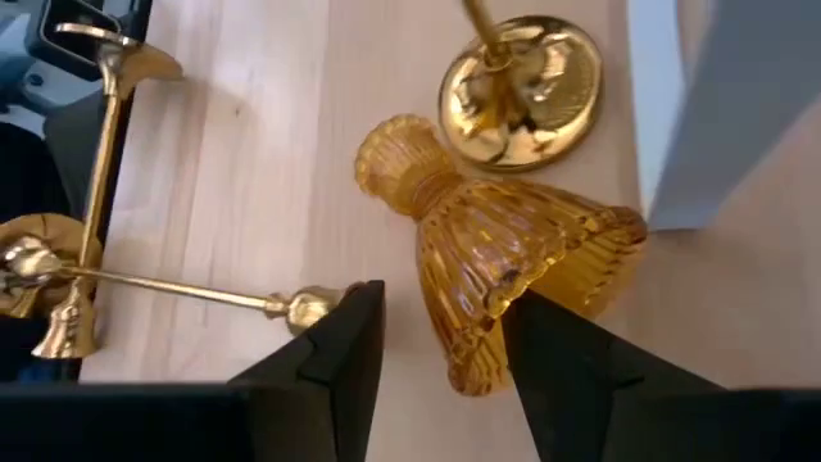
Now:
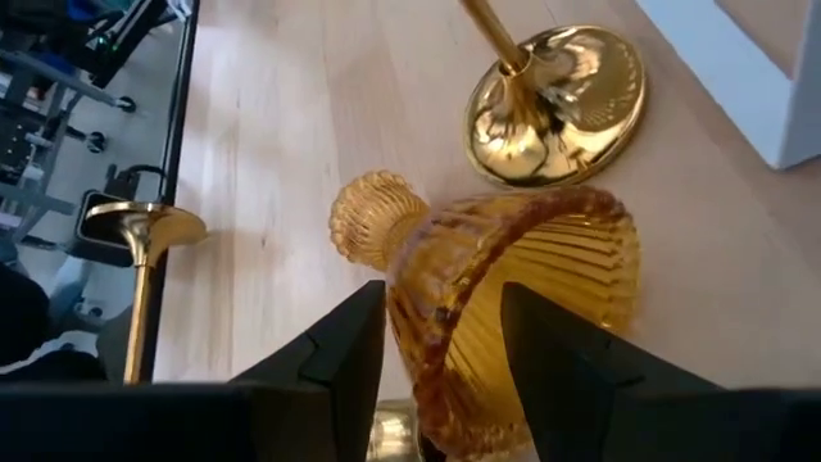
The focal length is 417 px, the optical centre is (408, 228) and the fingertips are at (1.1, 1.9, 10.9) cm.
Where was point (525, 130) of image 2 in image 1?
[497, 121]
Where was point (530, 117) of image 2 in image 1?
[508, 112]
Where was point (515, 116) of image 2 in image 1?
[489, 104]
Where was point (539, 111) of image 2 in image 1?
[515, 108]
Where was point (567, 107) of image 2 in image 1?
[536, 106]
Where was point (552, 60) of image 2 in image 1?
[527, 55]
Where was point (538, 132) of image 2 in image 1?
[509, 126]
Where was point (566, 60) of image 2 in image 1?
[539, 59]
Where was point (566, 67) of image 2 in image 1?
[538, 65]
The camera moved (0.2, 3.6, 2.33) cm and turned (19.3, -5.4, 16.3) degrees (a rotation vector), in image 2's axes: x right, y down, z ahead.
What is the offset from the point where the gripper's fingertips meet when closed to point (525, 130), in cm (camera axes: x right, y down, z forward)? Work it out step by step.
Same point in image 1: (497, 121)
Lens distortion: small
With the camera's turn undone = (497, 121) rotated by (-19.3, 5.4, -16.3) degrees = (521, 235)
Parallax in y = 235 - 130 = 105 px
Pixels from centre = 235 - 228 = 7 px
Depth = (focal length × move down - pixels from centre × move ahead) / parallax = (417 × 3.6 - 7 × 2.33) / 105 = (1501.2 - 16.31) / 105 = 1484.89 / 105 = 14.1 cm
Right of the camera = (x - centre x) × depth / focal length = (525 - 408) × 14.1 / 417 = 4.0 cm
Down from the camera = (y - centre y) × depth / focal length = (130 - 228) × 14.1 / 417 = -3.3 cm
Offset = (right, down, depth) - fingertips = (4.0, -3.3, 14.1) - (1.1, 1.9, 10.9) = (2.9, -5.2, 3.2) cm
Between the fingers? no
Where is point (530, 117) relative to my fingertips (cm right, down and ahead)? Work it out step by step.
Same point in image 1: (508, 112)
Lens distortion: small
With the camera's turn undone = (508, 112) rotated by (-19.3, 5.4, -16.3) degrees = (528, 224)
Parallax in y = 224 - 117 = 107 px
Pixels from centre = 224 - 228 = -4 px
Depth = (focal length × move down - pixels from centre × move ahead) / parallax = (417 × 3.6 - (-4) × 2.33) / 107 = (1501.2 - (-9.32)) / 107 = 1510.52 / 107 = 14.1 cm
Right of the camera = (x - centre x) × depth / focal length = (530 - 408) × 14.1 / 417 = 4.1 cm
Down from the camera = (y - centre y) × depth / focal length = (117 - 228) × 14.1 / 417 = -3.8 cm
Offset = (right, down, depth) - fingertips = (4.1, -3.8, 14.1) - (1.1, 1.9, 10.9) = (3.0, -5.7, 3.2) cm
Between the fingers? no
